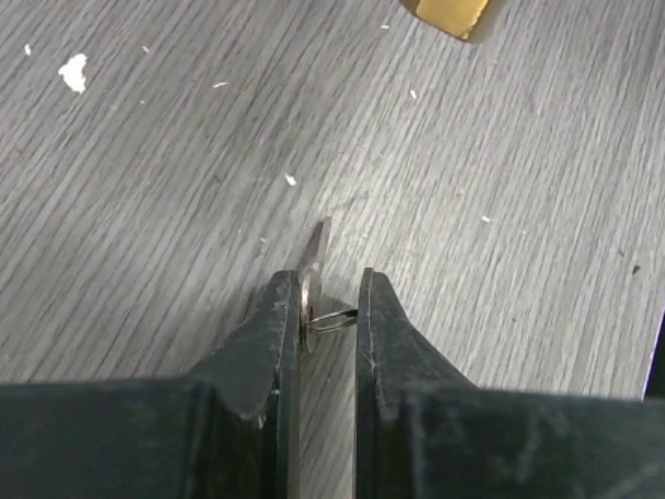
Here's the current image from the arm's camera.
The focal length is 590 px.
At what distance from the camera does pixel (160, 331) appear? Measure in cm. 14.6 centimeters.
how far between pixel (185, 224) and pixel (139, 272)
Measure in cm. 1.7 centimeters.
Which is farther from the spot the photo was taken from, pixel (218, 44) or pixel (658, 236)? Pixel (658, 236).
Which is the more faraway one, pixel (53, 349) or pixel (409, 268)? Pixel (409, 268).
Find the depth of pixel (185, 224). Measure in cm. 15.2 centimeters.
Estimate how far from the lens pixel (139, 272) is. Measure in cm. 14.7 centimeters.
